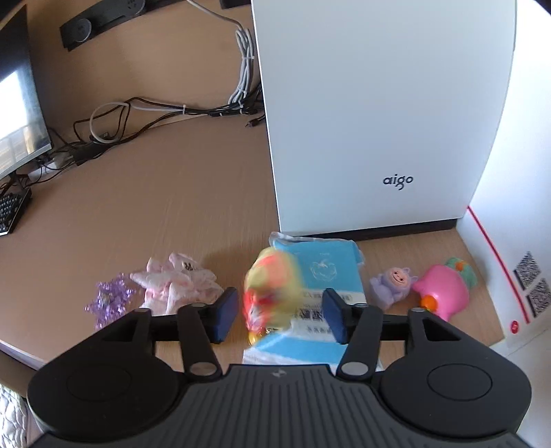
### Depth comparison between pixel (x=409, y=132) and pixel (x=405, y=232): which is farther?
Pixel (x=405, y=232) sits farther back.

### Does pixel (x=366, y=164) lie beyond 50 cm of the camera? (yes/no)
no

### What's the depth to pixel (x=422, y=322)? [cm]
About 7.3 cm.

